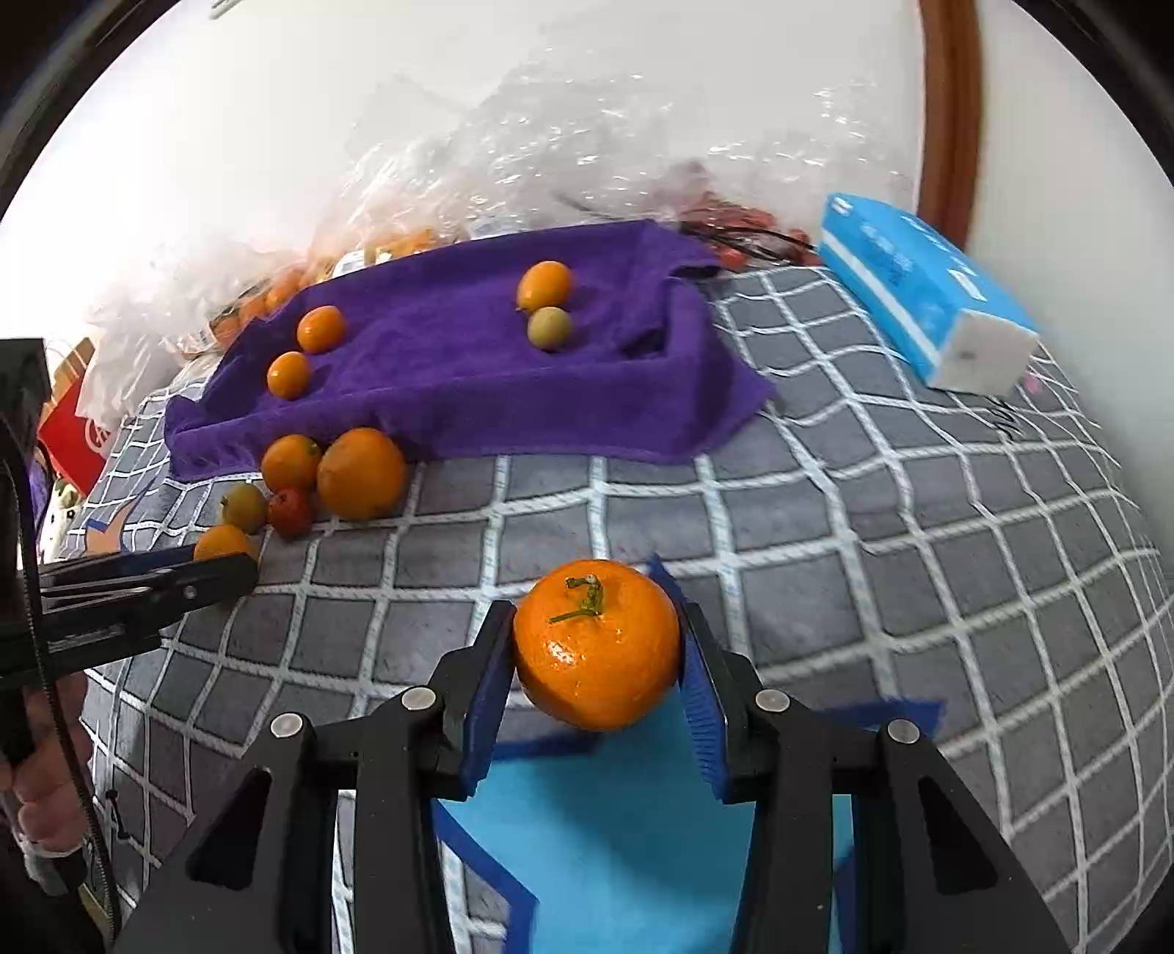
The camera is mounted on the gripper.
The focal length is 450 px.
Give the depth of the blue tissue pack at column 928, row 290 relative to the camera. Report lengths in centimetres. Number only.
16.9
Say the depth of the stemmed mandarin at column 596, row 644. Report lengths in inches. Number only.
3.7
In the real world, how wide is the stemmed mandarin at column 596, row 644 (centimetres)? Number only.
3.8
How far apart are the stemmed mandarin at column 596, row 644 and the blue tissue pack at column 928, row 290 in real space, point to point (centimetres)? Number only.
23.5
